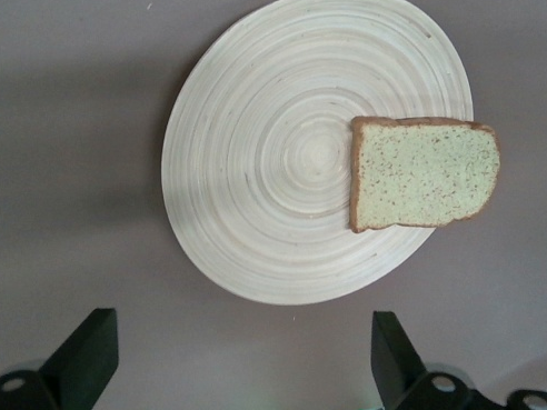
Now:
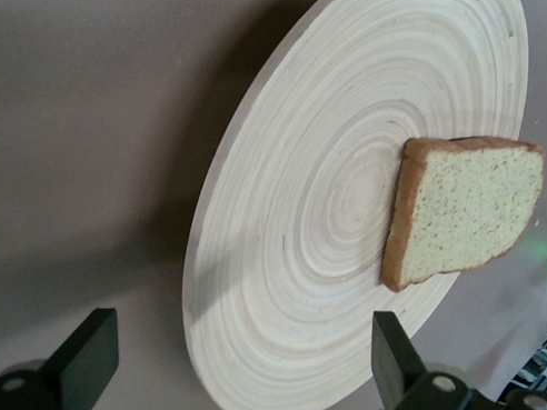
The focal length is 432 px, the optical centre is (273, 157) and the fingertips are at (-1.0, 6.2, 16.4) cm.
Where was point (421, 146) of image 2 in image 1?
[361, 121]
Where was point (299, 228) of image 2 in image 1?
[260, 171]
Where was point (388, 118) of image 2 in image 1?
[329, 100]
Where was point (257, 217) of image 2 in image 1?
[217, 157]
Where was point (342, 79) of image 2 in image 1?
[270, 74]
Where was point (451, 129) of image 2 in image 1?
[402, 110]
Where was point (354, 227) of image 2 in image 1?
[315, 178]
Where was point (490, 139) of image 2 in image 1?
[436, 119]
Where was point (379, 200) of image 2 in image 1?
[337, 161]
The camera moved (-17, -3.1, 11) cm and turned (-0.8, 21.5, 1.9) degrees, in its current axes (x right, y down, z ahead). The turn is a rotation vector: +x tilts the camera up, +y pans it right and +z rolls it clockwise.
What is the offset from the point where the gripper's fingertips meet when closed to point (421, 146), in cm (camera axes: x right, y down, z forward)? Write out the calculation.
Same point in image 1: (361, 121)
Lens distortion: small
Corrected for the turn = (361, 121) rotated by (0.8, -21.5, -1.9) degrees = (196, 115)
Shift in x = 196 - 421 = -225 px
Pixels from centre = 196 - 273 = -77 px
Depth = (focal length * move right - pixels from centre * move ahead) / shift = (432 * (-17) - (-77) * 11) / (-225) = (-7344 - (-847)) / (-225) = -6497 / (-225) = 28.9 cm
Right of the camera = (x - centre x) * depth / focal length = (421 - 273) * 28.9 / 432 = 9.9 cm
Down from the camera = (y - centre y) * depth / focal length = (146 - 157) * 28.9 / 432 = -0.7 cm
Offset = (right, down, depth) - fingertips = (9.9, -0.7, 28.9) - (-1.0, 6.2, 16.4) = (10.9, -6.9, 12.5) cm
Is that point where the fingertips would close? no
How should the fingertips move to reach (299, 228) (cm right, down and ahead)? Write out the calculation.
Same point in image 1: (260, 171)
Lens distortion: small
Corrected for the turn = (260, 171) rotated by (0.8, -21.5, -1.9) degrees = (88, 169)
Shift in x = 88 - 299 = -211 px
Pixels from centre = 88 - 273 = -185 px
Depth = (focal length * move right - pixels from centre * move ahead) / shift = (432 * (-17) - (-185) * 11) / (-211) = (-7344 - (-2035)) / (-211) = -5309 / (-211) = 25.2 cm
Right of the camera = (x - centre x) * depth / focal length = (299 - 273) * 25.2 / 432 = 1.5 cm
Down from the camera = (y - centre y) * depth / focal length = (228 - 157) * 25.2 / 432 = 4.1 cm
Offset = (right, down, depth) - fingertips = (1.5, 4.1, 25.2) - (-1.0, 6.2, 16.4) = (2.5, -2.1, 8.8) cm
Is that point where the fingertips would close? no
